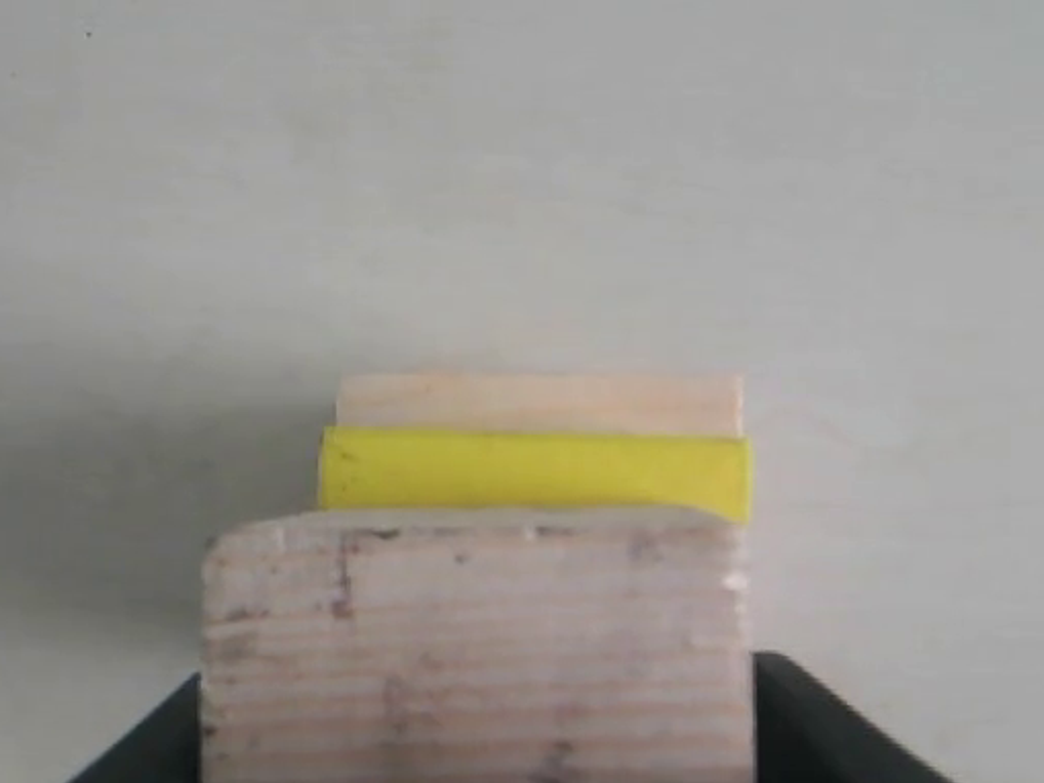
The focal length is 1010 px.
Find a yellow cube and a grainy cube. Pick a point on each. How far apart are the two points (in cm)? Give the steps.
Yellow cube: at (532, 468), depth ≈ 14.3 cm
Grainy cube: at (476, 740), depth ≈ 9.3 cm
Difference across the image ≈ 2.6 cm
Depth difference = 14.3 − 9.3 = 5.0 cm
Straight-line distance = √(difference across the image² + depth difference²) = √(2.6² + 5.0²) = 5.6 cm
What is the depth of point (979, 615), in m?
0.27
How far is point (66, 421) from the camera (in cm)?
29.6
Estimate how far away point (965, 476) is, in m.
0.27
